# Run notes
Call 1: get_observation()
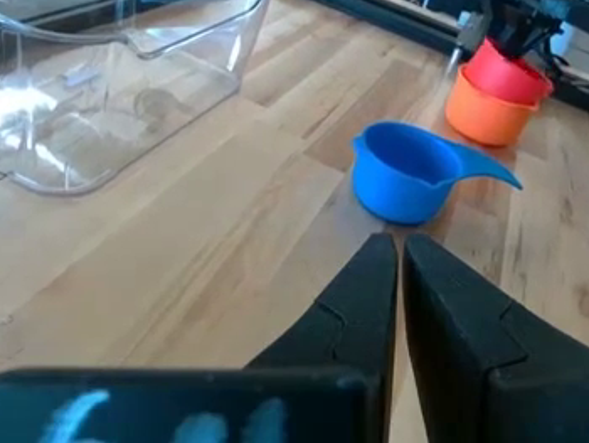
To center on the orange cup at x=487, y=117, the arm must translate right.
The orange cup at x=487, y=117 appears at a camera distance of 20 in.
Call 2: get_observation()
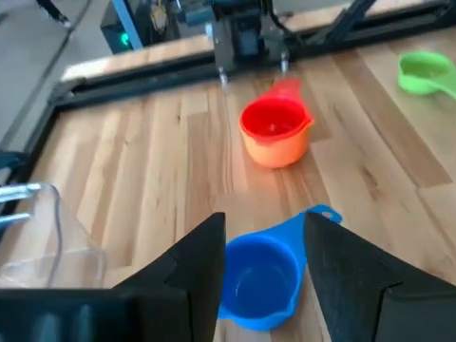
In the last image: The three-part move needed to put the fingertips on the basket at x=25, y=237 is 11 in to the left, 6 in down and 9 in forward.
